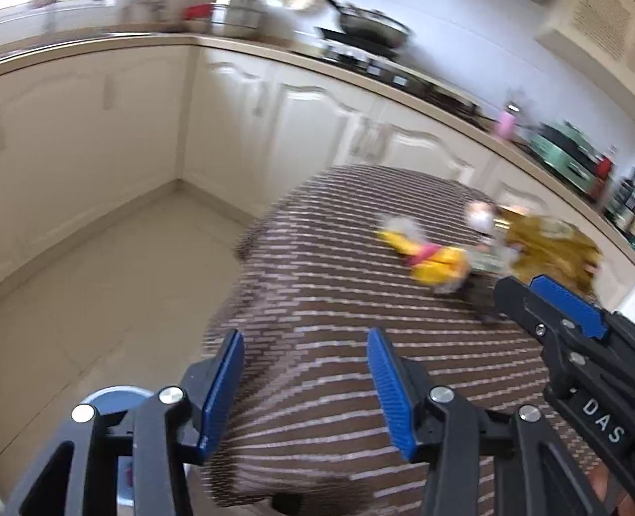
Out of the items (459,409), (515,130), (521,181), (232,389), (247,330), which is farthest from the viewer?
(515,130)

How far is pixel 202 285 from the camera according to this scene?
1.071 m

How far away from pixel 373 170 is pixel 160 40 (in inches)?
40.64

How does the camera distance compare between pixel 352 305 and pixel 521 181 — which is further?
pixel 521 181

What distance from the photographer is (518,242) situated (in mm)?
243

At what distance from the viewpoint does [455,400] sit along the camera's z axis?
0.076m

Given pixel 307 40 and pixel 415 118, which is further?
pixel 307 40

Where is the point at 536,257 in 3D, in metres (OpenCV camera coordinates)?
(0.208, 0.000, 0.241)

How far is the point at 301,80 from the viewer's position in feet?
3.097

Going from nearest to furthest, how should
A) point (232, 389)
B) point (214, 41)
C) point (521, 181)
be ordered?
point (232, 389) → point (521, 181) → point (214, 41)

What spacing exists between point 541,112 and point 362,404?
1.548m

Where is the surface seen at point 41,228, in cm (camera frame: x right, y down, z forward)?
(-96.9, -10.3, 76.3)

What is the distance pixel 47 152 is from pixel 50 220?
260 mm

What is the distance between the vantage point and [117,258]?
101.8 centimetres

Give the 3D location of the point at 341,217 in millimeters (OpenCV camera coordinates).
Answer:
(24, -41, 309)

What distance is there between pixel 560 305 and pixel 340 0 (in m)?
1.667

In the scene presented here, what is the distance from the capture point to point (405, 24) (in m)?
1.116

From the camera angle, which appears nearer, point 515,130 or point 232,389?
point 232,389

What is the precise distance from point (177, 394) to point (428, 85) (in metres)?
1.297

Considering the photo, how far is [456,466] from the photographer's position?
0.054 m

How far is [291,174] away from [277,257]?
0.958 metres

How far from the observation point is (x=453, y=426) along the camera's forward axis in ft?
0.218

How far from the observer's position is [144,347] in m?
0.816
